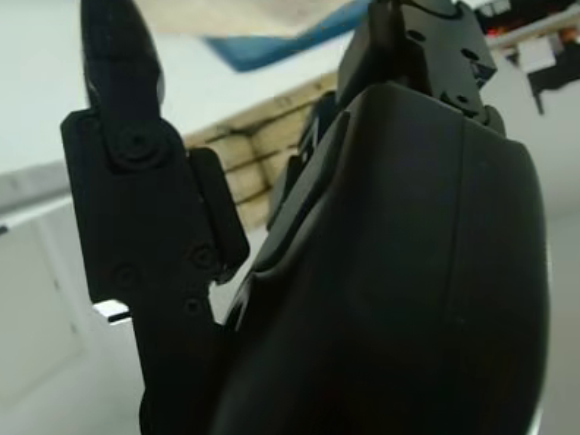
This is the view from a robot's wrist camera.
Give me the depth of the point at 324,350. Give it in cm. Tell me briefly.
The point at 324,350 sits about 5.7 cm away.
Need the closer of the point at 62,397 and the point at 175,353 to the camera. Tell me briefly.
The point at 175,353, it seems.
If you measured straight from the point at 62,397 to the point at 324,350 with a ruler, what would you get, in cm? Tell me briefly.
The distance is about 441.2 cm.
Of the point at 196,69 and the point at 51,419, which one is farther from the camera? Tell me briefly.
The point at 51,419, by depth.
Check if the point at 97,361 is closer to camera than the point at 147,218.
No
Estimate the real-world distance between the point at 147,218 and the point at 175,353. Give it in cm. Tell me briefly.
Estimated: 2.3 cm.
